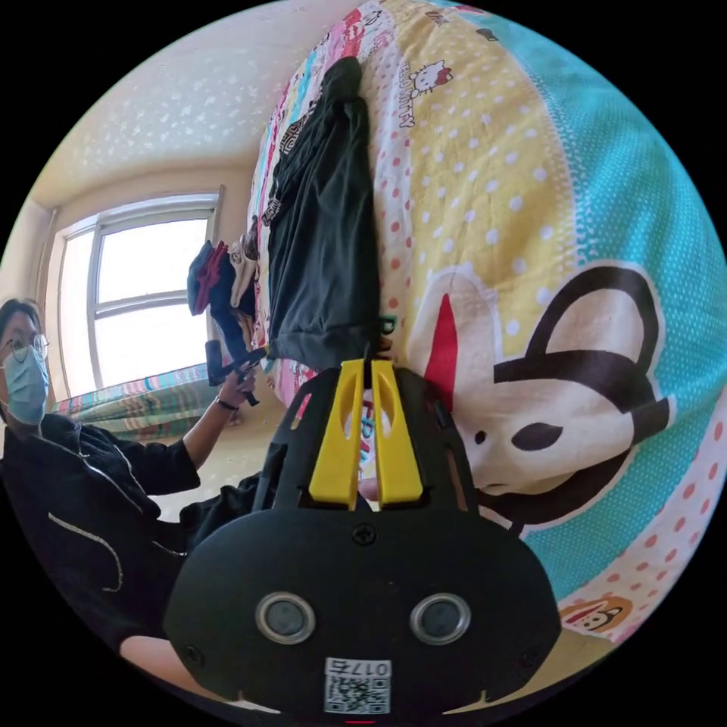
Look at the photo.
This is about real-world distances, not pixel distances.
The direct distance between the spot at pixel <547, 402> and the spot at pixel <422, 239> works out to 112 millimetres.
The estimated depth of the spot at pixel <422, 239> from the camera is 114 millimetres.
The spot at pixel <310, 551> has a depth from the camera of 40 millimetres.
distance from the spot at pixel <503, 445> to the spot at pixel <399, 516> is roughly 64 millimetres
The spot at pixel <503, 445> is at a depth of 82 millimetres.
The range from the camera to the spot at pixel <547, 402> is 69 millimetres.
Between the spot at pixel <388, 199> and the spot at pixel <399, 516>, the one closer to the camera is the spot at pixel <399, 516>.
